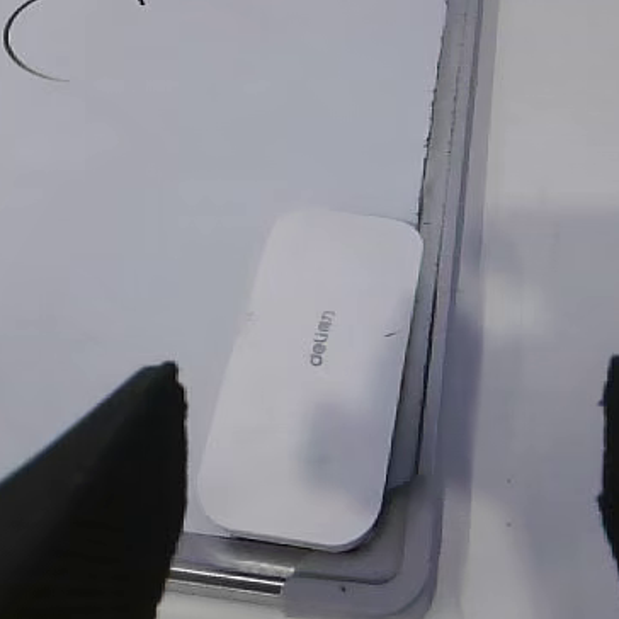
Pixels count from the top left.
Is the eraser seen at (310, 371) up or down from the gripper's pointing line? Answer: Down.
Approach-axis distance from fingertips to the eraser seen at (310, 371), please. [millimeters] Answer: Roughly 144 millimeters.
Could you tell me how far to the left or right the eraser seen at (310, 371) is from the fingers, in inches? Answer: 1.0 inches to the left.
